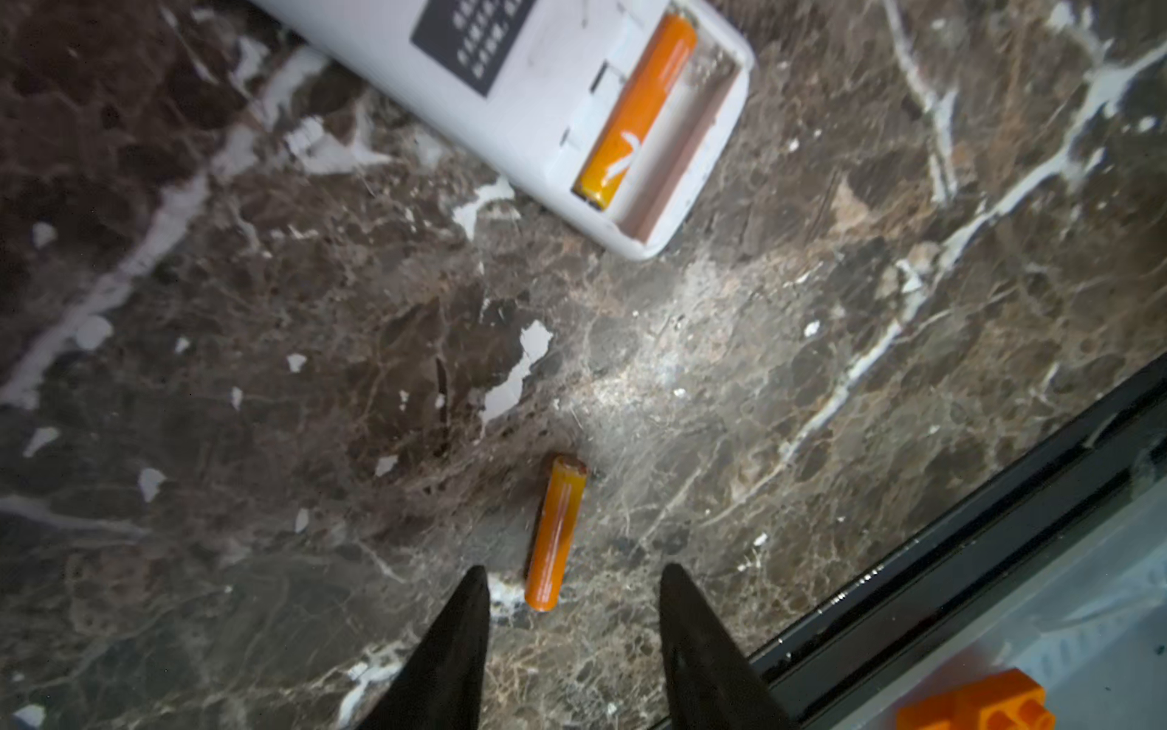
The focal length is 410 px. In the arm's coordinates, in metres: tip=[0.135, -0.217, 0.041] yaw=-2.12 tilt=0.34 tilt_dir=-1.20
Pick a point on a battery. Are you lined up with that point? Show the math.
Battery: pixel (674, 39)
Going straight down, the gripper lands at: (549, 525)
Offset right in the image ≈ 0.029 m
Offset up in the image ≈ 0.115 m
Image right, in the arm's axes = (cos(yaw), sin(yaw)) = (cos(-2.12), sin(-2.12)) = (-0.522, -0.853)
Image up, in the arm's axes = (-sin(yaw), cos(yaw)) = (0.853, -0.522)
Move = offset right * image right + offset up * image up = 0.029 * (-0.522, -0.853) + 0.115 * (0.853, -0.522) = (0.083, -0.085) m
New position = tip + move = (0.135, -0.217) + (0.083, -0.085) = (0.218, -0.302) m
Length of the move = sqrt(0.083^2 + (-0.085)^2) = 0.119 m
Lined up (within 0.02 m)? 0.119 >= 0.02, so no
